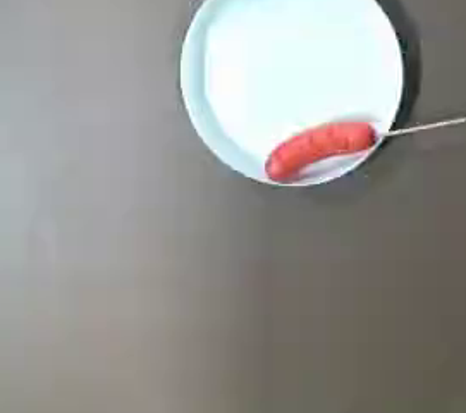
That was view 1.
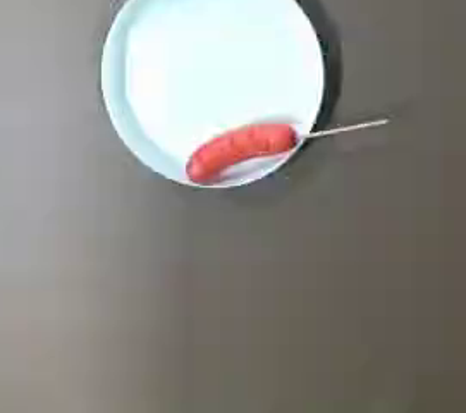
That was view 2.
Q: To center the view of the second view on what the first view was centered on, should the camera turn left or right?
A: left
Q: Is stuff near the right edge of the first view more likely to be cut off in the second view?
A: no
